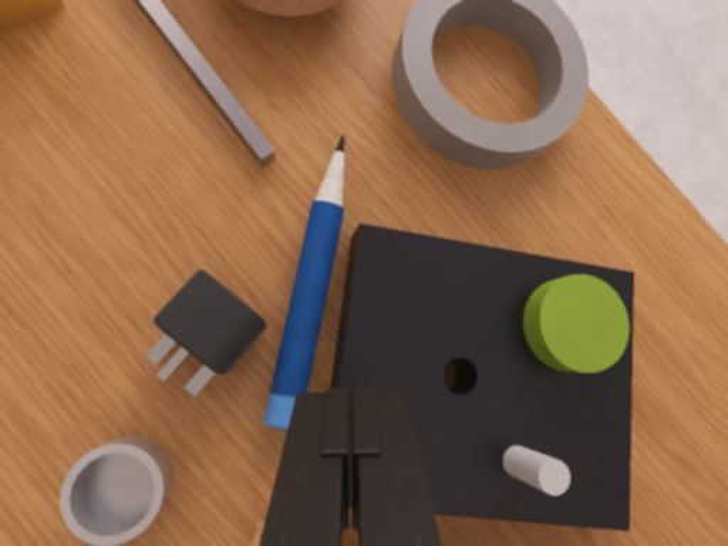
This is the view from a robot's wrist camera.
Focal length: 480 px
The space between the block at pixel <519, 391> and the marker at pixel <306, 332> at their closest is 0.7 centimetres.
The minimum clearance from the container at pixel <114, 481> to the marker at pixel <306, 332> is 4.4 centimetres.
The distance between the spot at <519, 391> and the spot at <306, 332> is 10.4 centimetres.
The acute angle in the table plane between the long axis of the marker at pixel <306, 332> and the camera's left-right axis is 79°.
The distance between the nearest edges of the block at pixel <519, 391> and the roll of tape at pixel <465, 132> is 5.2 centimetres.
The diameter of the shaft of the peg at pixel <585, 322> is 4.5 centimetres.
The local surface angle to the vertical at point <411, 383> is 90°.
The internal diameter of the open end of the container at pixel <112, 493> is 3.2 centimetres.
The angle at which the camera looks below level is 76°.
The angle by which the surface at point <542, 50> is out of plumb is 0°.
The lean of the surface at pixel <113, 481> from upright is 90°.
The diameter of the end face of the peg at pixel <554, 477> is 1.4 centimetres.
